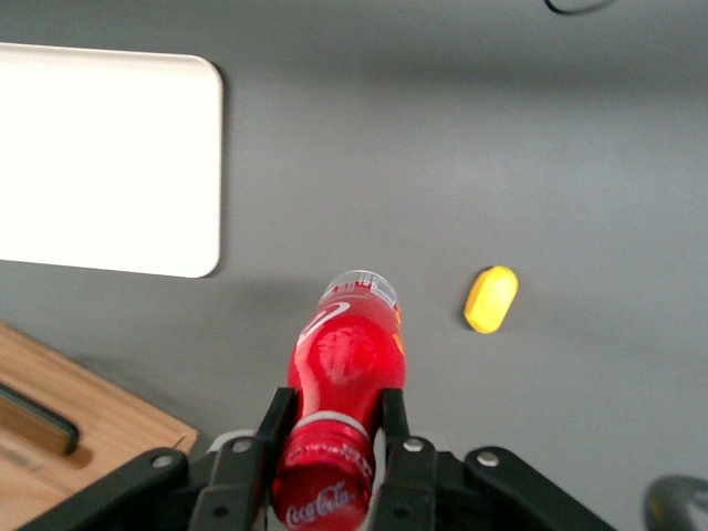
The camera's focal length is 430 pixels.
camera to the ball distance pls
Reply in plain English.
This image doesn't seem to have a ball in it.

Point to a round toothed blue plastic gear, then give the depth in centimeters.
The camera can't see the round toothed blue plastic gear from here.

